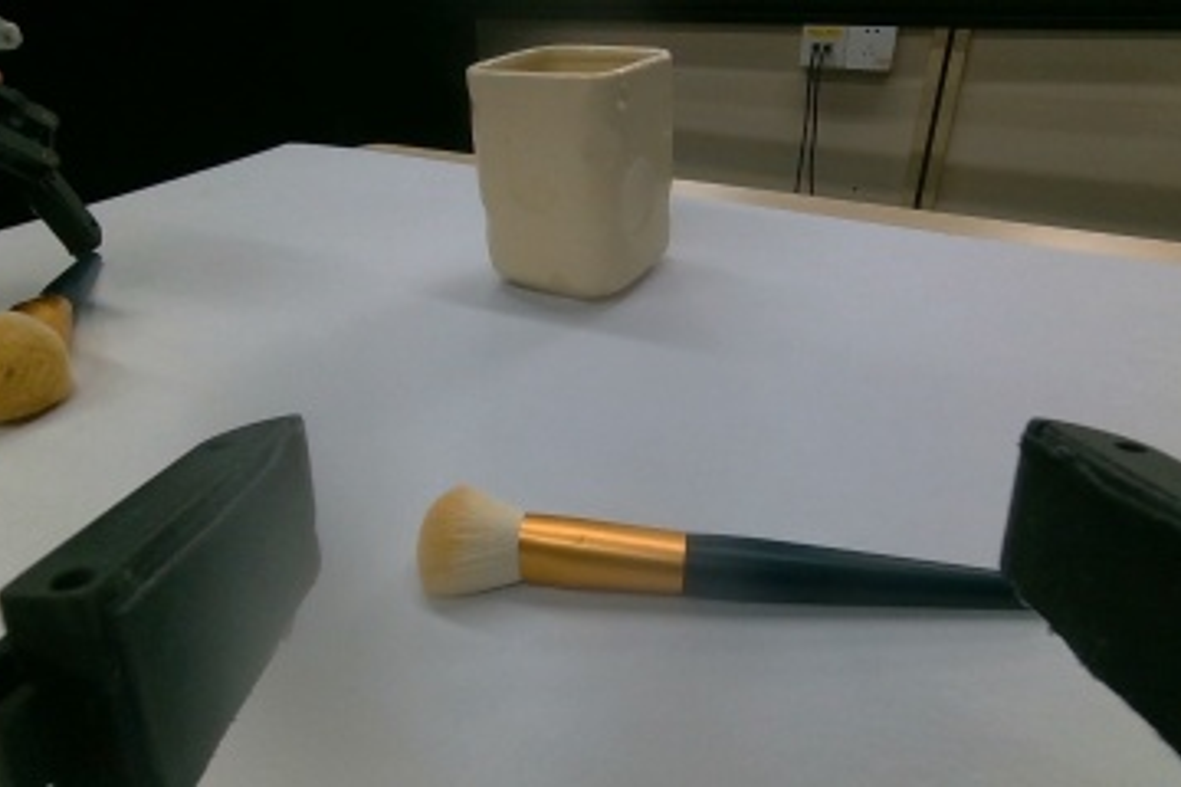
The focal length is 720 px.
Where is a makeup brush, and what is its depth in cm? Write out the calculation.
Location: (8, 362)
Edge pixels: (15, 306), (64, 395)
Size in pixels = √((64 − 15)² + (395 − 306)²) = 102 px
True size ≈ 4.2 cm
Distance = focal length × true size / size in pixels = 720 × 4.2 / 102 = 29.6 cm
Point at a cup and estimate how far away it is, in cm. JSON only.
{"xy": [572, 103], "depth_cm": 30.7}
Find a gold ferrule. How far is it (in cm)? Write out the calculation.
Location: (582, 552)
Edge pixels: (521, 547), (684, 563)
Size in pixels = √((684 − 521)² + (563 − 547)²) = 164 px
True size ≈ 4.5 cm
Distance = focal length × true size / size in pixels = 720 × 4.5 / 164 = 19.8 cm
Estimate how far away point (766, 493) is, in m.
0.235
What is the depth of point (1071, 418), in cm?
26.2
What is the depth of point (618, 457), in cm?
25.5
